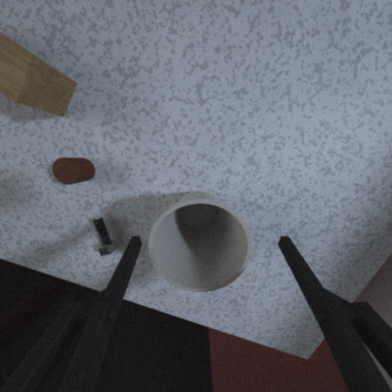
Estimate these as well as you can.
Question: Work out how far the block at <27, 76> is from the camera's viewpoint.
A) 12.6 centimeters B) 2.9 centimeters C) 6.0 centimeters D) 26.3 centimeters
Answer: A

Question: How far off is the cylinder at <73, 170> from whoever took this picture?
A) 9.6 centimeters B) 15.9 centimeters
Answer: B

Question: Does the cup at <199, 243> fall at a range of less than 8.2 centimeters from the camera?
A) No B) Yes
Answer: A

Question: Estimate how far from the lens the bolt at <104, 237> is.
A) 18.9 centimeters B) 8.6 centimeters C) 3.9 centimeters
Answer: A

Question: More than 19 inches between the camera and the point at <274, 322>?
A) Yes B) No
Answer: B

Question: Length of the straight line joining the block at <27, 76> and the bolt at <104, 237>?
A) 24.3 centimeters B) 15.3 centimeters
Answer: B

